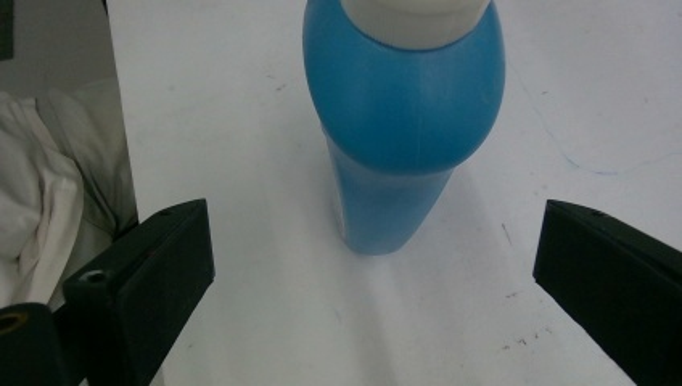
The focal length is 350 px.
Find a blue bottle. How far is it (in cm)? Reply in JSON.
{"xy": [404, 57], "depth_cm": 7.4}
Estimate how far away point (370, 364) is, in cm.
21.3
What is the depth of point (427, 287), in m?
0.225
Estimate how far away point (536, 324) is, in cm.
21.7
